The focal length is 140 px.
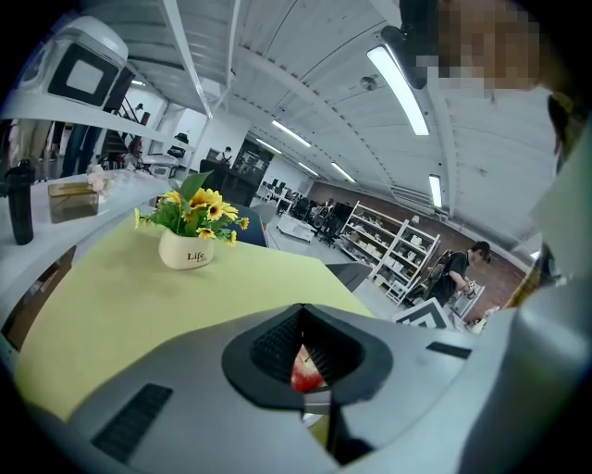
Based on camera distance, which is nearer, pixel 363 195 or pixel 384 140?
pixel 384 140

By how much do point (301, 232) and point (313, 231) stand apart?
0.358m

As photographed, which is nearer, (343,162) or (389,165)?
(389,165)

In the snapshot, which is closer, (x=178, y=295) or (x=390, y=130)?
(x=178, y=295)

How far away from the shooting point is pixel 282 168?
471.9cm

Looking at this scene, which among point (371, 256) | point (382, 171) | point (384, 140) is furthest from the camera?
point (371, 256)

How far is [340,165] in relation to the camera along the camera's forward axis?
443.4cm

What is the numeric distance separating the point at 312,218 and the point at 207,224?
180.37 inches

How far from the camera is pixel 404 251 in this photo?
11.606 feet

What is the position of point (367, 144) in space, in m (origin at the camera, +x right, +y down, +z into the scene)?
(1.653, -2.174, 2.800)

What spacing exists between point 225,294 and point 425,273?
176.01 inches

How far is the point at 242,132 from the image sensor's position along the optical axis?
4.090 m

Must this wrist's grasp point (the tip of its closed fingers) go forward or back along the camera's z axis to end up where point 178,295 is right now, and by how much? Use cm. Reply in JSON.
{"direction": "forward", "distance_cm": 8.6}

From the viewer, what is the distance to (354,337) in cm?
5.9

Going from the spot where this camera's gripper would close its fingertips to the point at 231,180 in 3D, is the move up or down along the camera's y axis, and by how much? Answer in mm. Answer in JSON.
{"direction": "up", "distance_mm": 461}

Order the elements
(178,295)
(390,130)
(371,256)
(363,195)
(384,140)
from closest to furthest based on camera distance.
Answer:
(178,295) → (390,130) → (384,140) → (371,256) → (363,195)

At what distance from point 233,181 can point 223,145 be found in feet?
14.917

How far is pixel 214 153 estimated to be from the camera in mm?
3925

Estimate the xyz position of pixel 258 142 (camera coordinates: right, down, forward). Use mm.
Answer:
(-1450, -3418, 4446)

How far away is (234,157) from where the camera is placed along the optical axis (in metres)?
4.315

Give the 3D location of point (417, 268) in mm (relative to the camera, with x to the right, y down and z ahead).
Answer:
(3157, 855, 3003)

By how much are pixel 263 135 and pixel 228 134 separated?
121.1cm

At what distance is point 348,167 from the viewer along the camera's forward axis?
447.4 centimetres

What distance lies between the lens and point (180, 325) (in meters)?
0.156

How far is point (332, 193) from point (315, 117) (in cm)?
262.1

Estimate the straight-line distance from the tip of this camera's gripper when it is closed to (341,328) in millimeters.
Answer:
45

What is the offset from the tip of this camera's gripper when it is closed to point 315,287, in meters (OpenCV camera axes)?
(0.053, 0.128, 0.362)
